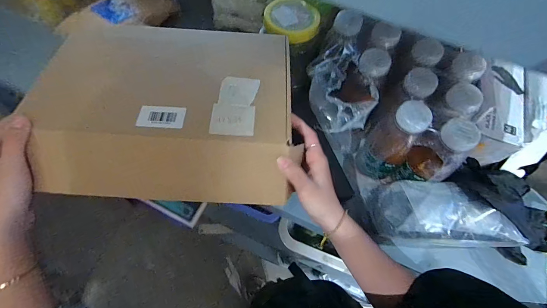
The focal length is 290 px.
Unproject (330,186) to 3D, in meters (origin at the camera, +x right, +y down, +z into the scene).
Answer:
(0.066, 0.038, 0.336)

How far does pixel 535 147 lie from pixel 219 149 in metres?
0.528

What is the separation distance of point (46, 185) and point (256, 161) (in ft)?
0.756

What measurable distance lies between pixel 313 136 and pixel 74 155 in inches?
10.47

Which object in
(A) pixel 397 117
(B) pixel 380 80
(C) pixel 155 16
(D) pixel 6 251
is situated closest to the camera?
(D) pixel 6 251

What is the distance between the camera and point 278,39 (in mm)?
413

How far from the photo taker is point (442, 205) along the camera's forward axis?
15.33 inches

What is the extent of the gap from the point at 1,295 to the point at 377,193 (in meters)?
0.437

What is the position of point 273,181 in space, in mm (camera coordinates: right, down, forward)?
(0, 31, 320)

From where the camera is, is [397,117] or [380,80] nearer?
[397,117]

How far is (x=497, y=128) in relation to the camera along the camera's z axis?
0.391 meters

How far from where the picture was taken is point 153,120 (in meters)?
0.317

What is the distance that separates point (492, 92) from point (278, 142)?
0.304 metres

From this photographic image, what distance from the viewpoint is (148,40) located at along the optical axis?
41.5 centimetres

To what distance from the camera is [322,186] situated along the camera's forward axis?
0.327m

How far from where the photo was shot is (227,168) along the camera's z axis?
315mm

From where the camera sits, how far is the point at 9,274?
0.280 metres

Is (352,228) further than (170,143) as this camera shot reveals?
Yes

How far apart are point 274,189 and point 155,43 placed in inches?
10.83

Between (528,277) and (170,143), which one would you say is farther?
(528,277)

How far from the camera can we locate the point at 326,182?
1.090 ft

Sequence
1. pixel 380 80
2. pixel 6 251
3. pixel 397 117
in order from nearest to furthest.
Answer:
1. pixel 6 251
2. pixel 397 117
3. pixel 380 80

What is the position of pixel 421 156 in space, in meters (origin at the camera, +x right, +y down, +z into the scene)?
(0.208, 0.004, 0.405)
